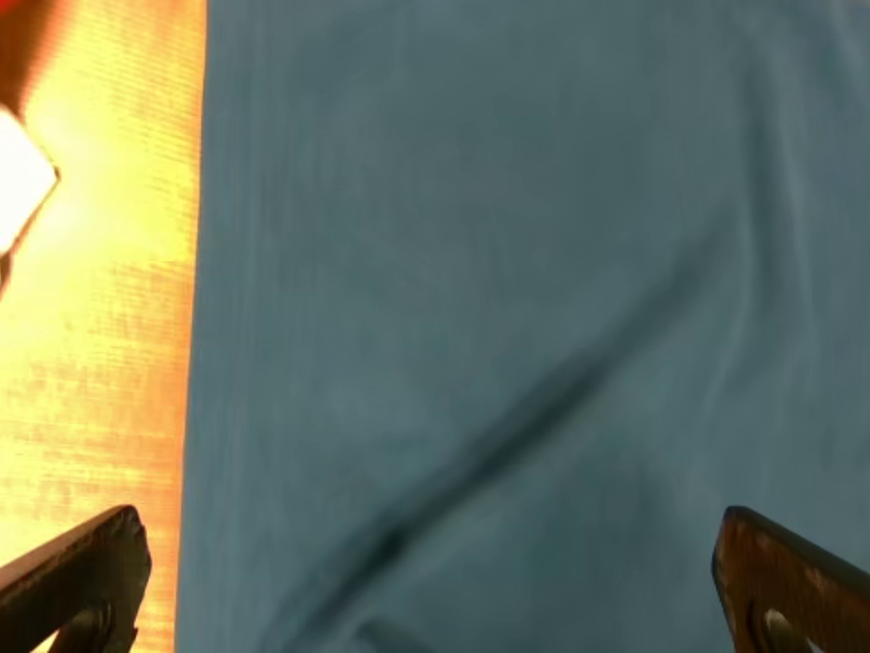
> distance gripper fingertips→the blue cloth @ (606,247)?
18.9 cm.
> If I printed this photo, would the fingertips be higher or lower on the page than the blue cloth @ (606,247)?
Lower.
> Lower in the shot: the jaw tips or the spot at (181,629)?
The spot at (181,629).
